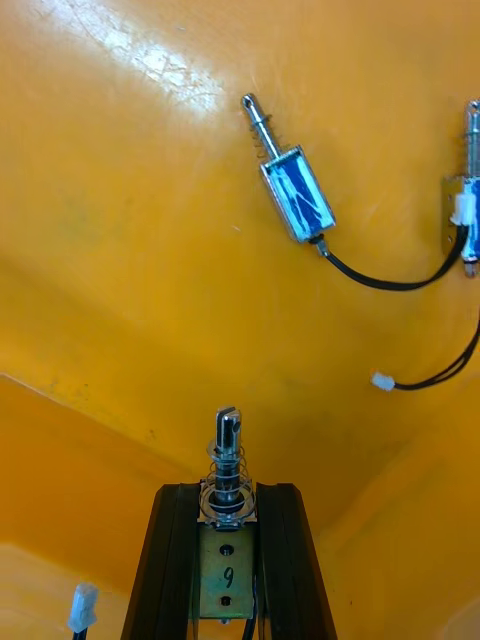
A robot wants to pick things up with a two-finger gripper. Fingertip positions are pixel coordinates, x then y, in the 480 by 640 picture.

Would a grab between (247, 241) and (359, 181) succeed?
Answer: Yes

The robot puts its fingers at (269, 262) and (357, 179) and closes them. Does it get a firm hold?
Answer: Yes

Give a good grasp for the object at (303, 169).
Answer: [[262, 249], [350, 180]]

